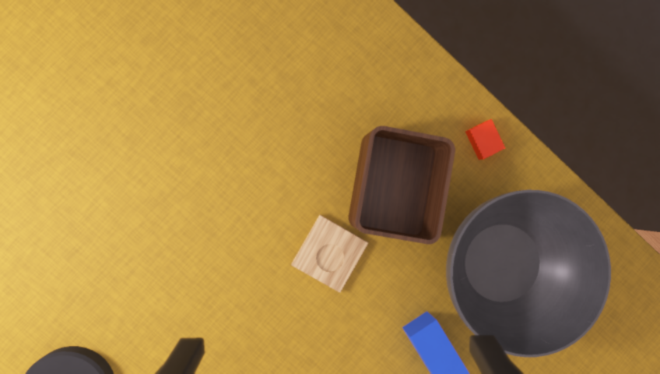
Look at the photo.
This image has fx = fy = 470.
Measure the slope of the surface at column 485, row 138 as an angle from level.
About 0°.
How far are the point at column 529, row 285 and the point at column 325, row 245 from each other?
About 9.3 in.
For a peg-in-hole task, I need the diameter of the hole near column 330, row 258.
About 1.2 in.
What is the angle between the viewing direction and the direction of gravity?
About 5°.
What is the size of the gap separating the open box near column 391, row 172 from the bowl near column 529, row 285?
About 0.5 in.
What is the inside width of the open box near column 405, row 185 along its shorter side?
About 3.1 in.
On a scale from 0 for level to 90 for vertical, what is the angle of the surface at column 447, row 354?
About 0°.
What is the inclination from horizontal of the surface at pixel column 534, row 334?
About 63°.
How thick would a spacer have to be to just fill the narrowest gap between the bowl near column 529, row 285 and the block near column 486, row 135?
About 1.9 in.
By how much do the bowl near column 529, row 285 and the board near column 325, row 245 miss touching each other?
About 3.3 in.
